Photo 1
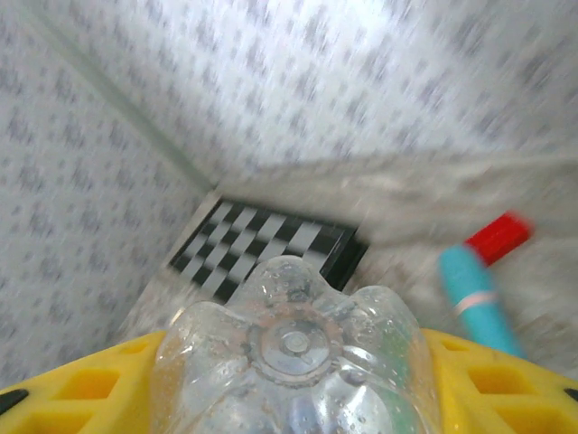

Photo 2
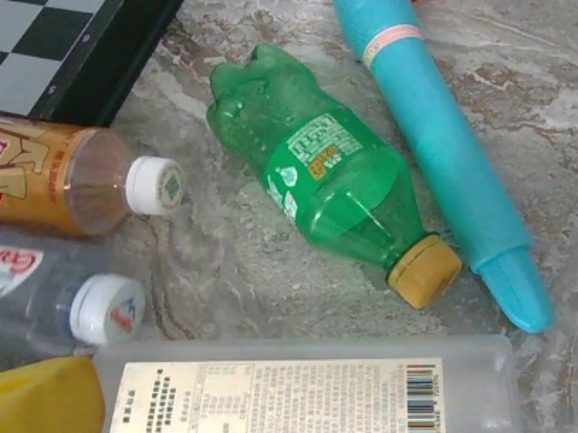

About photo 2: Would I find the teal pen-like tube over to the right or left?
Right.
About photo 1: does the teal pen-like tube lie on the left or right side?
Right.
